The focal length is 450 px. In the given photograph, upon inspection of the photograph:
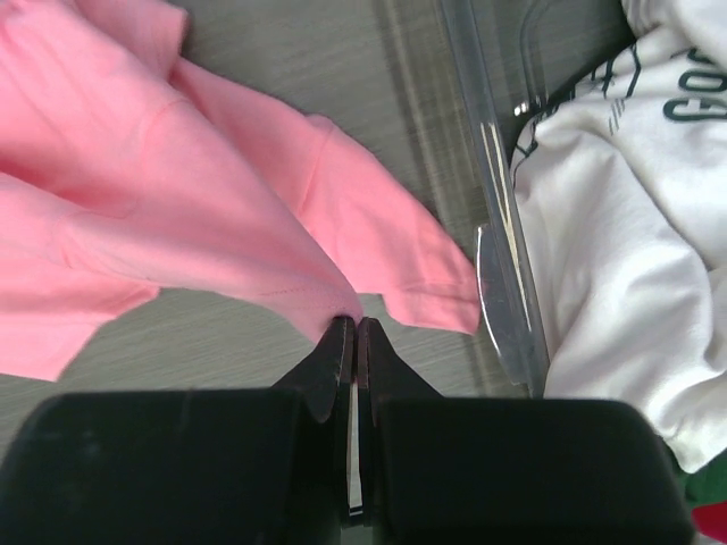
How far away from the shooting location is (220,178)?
19.8 centimetres

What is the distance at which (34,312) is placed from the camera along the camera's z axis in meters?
0.315

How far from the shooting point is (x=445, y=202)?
0.301 metres

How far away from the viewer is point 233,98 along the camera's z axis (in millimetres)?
280

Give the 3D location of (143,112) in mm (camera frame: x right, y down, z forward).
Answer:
(-110, -79, 219)

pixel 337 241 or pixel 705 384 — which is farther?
pixel 337 241

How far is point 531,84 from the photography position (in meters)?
0.278

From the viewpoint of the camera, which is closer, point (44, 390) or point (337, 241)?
point (337, 241)

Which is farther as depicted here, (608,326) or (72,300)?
(72,300)

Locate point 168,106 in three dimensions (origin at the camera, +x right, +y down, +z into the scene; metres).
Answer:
(-0.096, -0.081, 0.216)

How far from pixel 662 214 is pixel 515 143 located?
0.339ft

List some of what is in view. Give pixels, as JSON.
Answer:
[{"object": "clear plastic bin", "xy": [494, 217]}]

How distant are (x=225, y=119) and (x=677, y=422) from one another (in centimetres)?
28.6

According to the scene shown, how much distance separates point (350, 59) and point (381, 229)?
0.108 m

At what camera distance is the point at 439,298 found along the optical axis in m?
0.315

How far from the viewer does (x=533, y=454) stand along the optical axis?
0.104ft

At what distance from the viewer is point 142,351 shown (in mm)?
337

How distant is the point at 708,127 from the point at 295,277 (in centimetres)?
20.3
